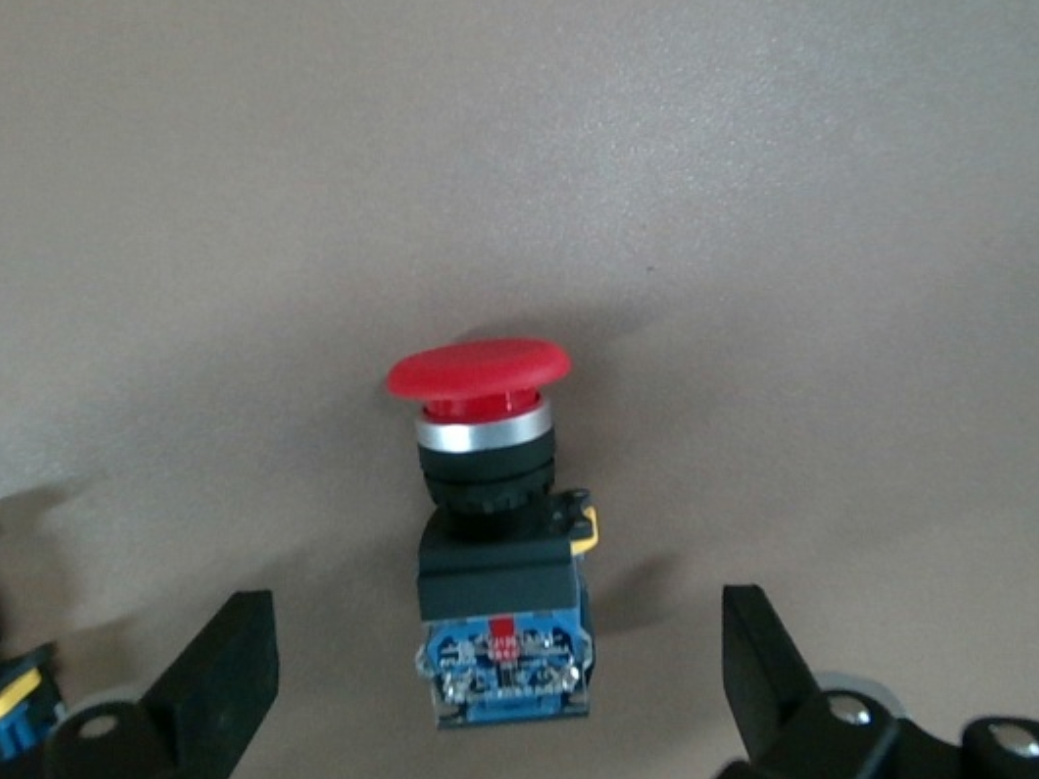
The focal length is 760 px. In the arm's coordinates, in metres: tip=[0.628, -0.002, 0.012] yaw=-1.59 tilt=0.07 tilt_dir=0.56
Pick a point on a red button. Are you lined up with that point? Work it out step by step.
Red button: pixel (473, 381)
Where the gripper would land: (499, 601)
Offset right in the picture ≈ -0.004 m
Offset up in the picture ≈ 0.049 m
Picture right, in the arm's axes = (cos(yaw), sin(yaw)) = (cos(-1.59), sin(-1.59)) = (-0.019, -1.000)
Picture up, in the arm's axes = (-sin(yaw), cos(yaw)) = (1.000, -0.019)
Move = offset right × picture right + offset up × picture up = -0.004 × (-0.019, -1.000) + 0.049 × (1.000, -0.019) = (0.049, 0.003) m
Goal = tip + move = (0.628, -0.002) + (0.049, 0.003) = (0.677, 0.001) m
Distance to move = √(0.049² + 0.003²) = 0.049 m
Lined up (within 0.02 m)? 0.049 ≥ 0.02, so no
